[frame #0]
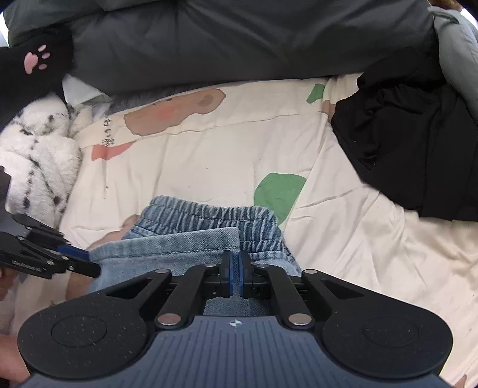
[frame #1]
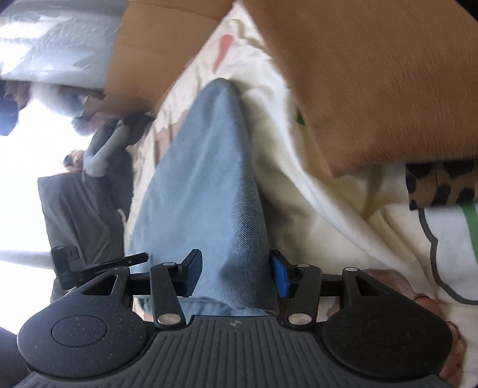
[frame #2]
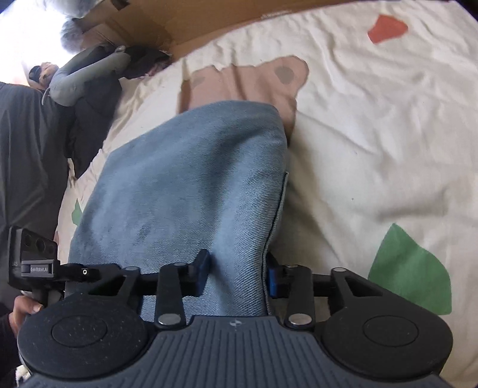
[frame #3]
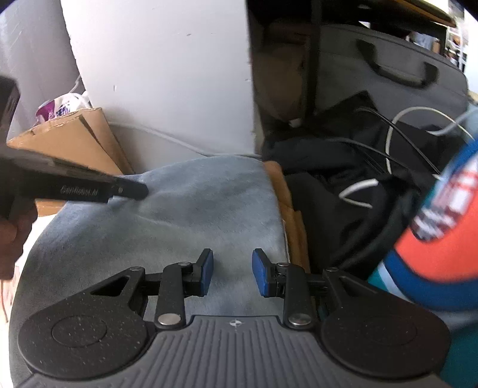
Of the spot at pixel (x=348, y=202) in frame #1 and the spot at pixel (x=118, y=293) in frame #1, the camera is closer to the spot at pixel (x=118, y=293) in frame #1.
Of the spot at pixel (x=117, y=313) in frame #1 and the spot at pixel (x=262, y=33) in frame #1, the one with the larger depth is the spot at pixel (x=262, y=33) in frame #1.
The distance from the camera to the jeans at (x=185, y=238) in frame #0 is 5.9 inches.
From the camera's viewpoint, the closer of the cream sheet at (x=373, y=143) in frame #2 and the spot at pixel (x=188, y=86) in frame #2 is the cream sheet at (x=373, y=143) in frame #2.
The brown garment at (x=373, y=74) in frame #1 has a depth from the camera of 2.6 inches.
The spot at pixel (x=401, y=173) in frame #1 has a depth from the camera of 4.0 inches.
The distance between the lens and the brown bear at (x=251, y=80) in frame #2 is 9.6 inches.
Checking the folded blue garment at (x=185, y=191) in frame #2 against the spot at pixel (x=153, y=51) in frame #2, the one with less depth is the folded blue garment at (x=185, y=191) in frame #2.
